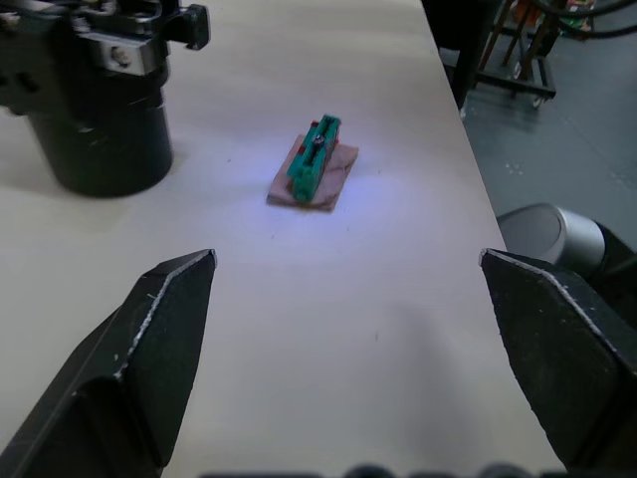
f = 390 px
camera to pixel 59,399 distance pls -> Approximately 55mm
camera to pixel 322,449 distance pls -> Approximately 96mm
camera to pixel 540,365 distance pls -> Approximately 76mm
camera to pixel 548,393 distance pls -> Approximately 73mm
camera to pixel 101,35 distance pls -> Approximately 114mm
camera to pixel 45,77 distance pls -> Approximately 111mm
